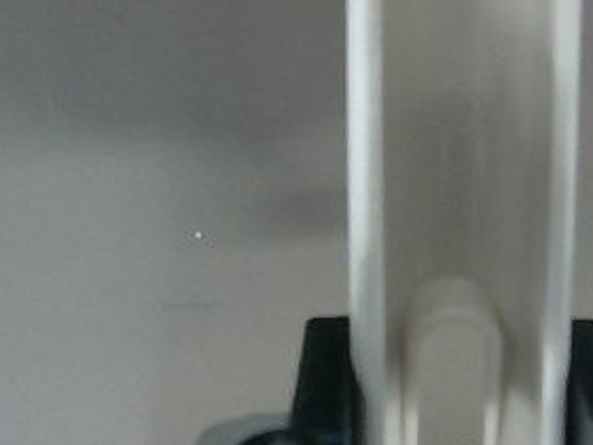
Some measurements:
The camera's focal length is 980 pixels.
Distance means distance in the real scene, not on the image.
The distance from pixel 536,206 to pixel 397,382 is 3 cm.
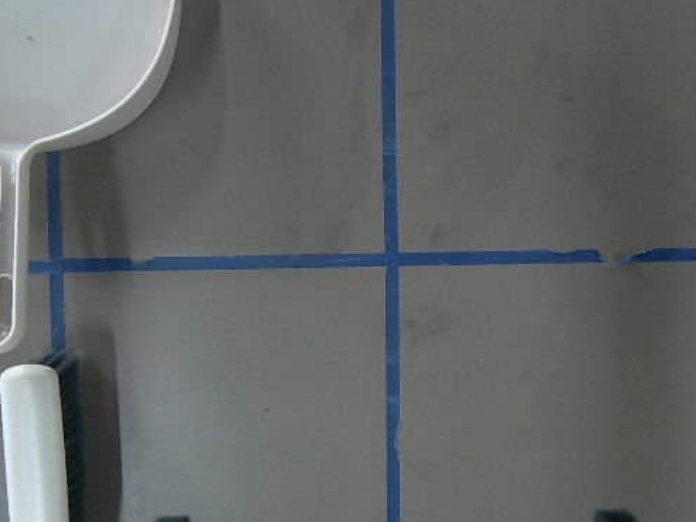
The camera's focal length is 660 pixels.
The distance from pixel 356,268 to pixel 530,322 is 13 cm.
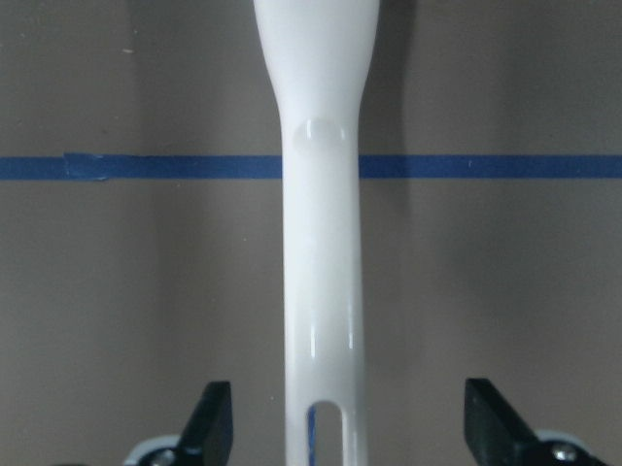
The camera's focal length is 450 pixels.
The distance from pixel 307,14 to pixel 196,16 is 6 cm.
